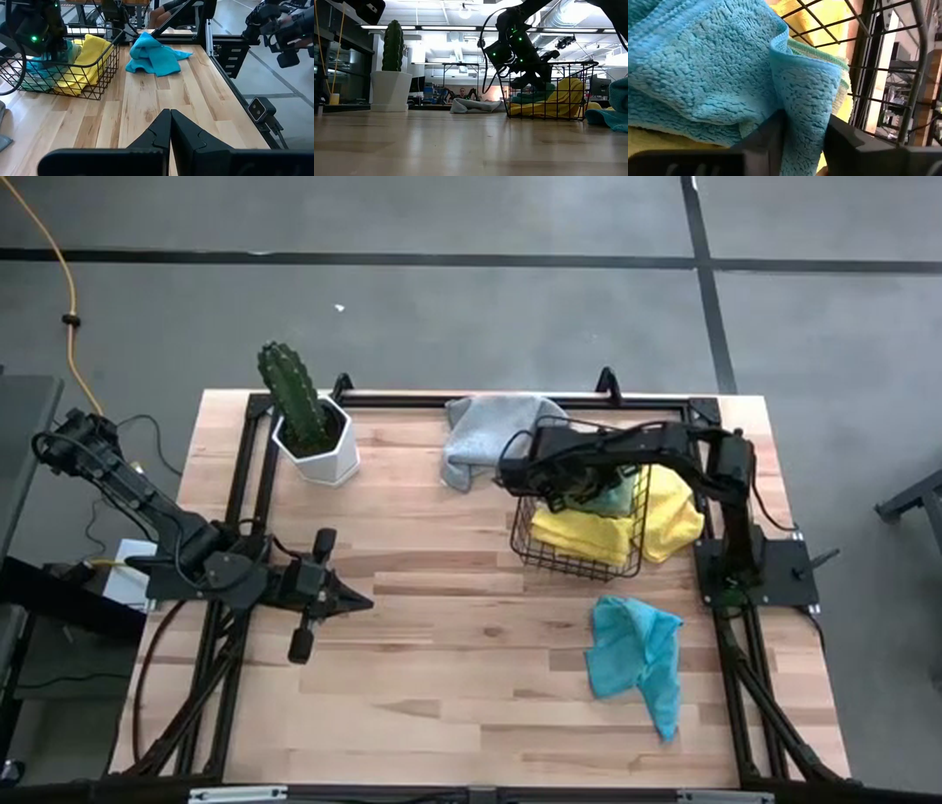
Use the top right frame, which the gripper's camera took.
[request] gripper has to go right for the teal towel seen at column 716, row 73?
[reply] No
